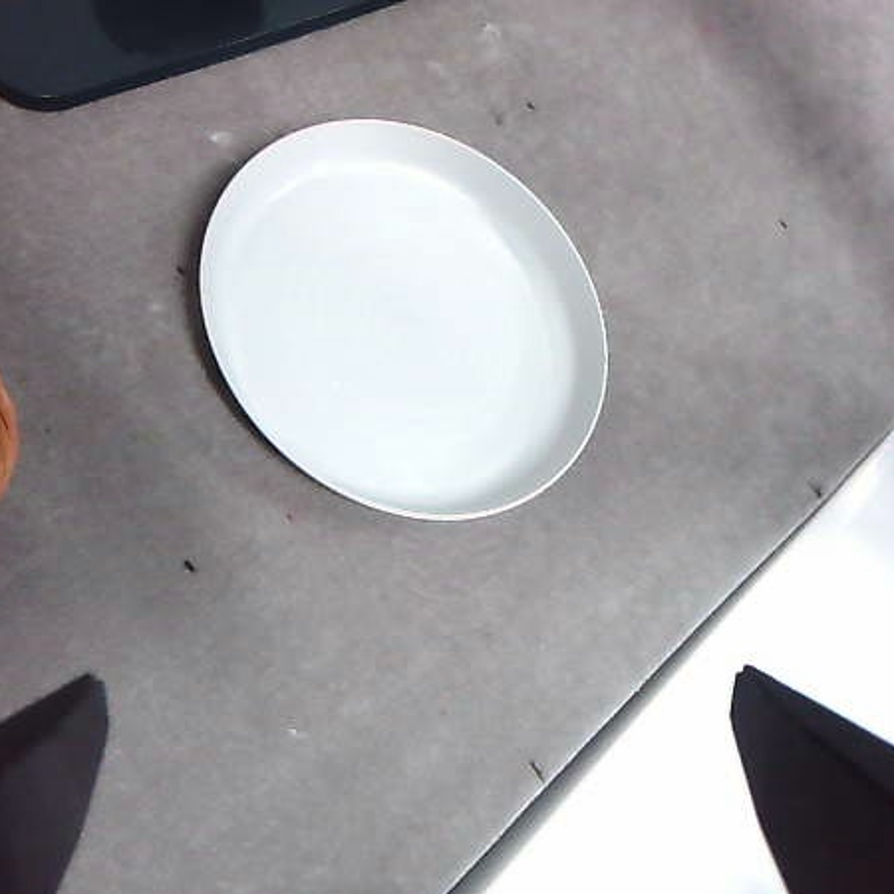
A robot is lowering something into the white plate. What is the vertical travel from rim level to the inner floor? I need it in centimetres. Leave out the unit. 1.3
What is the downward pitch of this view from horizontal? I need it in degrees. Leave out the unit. 59
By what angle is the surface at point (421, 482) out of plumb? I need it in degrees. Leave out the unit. 81
